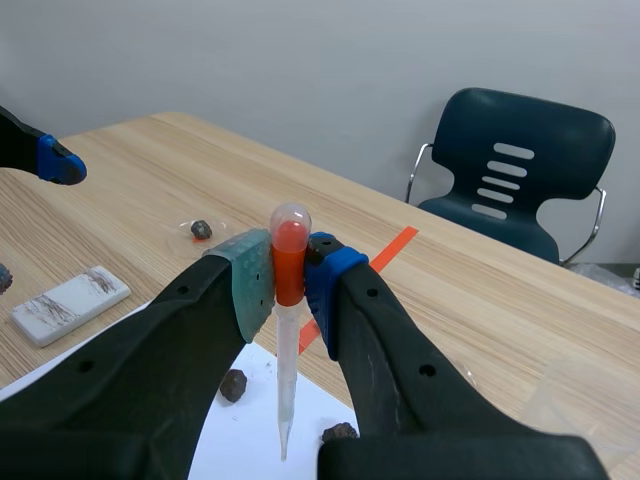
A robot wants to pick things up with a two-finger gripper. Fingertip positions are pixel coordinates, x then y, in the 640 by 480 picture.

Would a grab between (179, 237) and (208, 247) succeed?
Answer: No

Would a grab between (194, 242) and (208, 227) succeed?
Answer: Yes

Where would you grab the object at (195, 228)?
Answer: [[188, 231], [215, 236]]

